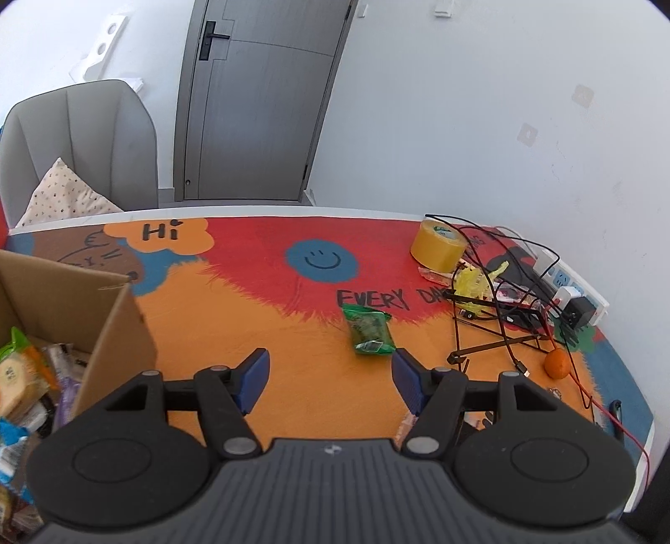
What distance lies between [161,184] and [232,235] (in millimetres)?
1638

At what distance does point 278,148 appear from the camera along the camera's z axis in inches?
70.97

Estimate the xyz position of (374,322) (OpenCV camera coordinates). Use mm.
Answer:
(42, 39, 293)

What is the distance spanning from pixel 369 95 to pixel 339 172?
469 mm

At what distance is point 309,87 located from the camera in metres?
1.590

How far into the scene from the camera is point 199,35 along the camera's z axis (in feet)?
3.751

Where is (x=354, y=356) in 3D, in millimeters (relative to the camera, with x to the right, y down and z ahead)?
(23, 74, 300)

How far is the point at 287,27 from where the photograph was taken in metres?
1.285

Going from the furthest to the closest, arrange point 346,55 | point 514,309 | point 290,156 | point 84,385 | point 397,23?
point 290,156, point 346,55, point 397,23, point 514,309, point 84,385

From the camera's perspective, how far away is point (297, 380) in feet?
0.866

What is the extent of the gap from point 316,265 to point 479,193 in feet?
2.170

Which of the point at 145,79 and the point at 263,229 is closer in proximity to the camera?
the point at 263,229

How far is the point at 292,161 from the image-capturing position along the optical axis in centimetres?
190.1

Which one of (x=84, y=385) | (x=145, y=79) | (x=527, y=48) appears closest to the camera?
(x=84, y=385)

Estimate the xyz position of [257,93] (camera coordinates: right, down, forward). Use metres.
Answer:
(-0.422, -1.068, 1.515)

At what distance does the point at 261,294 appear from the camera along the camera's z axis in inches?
13.10

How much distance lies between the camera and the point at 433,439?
0.202 ft

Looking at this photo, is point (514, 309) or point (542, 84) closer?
point (514, 309)

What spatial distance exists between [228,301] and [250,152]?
1.700 metres

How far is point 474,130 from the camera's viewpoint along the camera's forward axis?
0.795 m

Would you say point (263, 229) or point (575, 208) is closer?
point (263, 229)

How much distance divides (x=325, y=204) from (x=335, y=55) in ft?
3.075

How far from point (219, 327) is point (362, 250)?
24.0 cm
